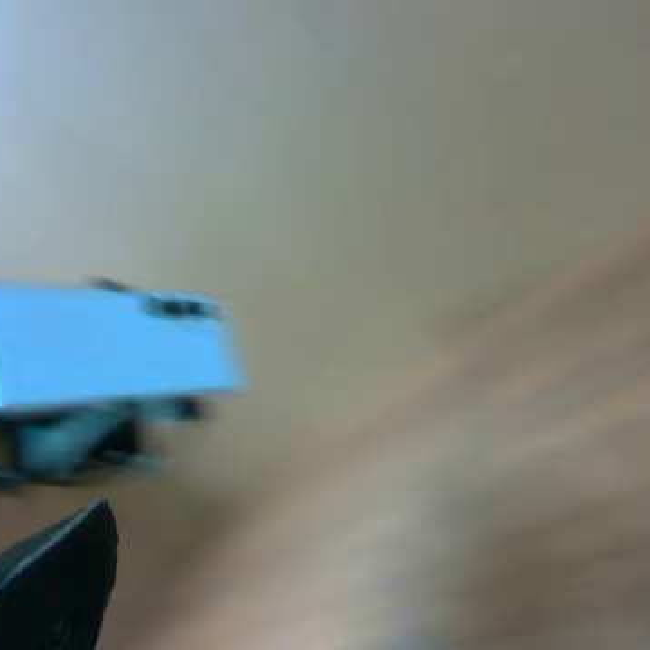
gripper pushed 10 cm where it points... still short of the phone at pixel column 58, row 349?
Yep.
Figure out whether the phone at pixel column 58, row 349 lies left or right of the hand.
Left.
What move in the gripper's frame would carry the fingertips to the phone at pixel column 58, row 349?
Left by 18.3 cm, then down by 7.0 cm, then forward by 20.3 cm.
